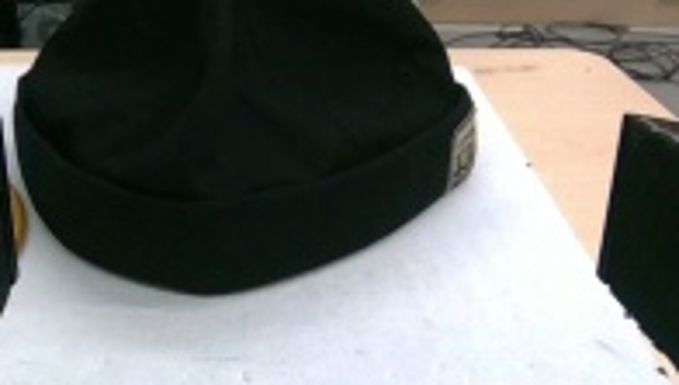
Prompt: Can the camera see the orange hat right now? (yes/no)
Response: no

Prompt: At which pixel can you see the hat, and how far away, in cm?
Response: <240, 105>, 26.7 centimetres

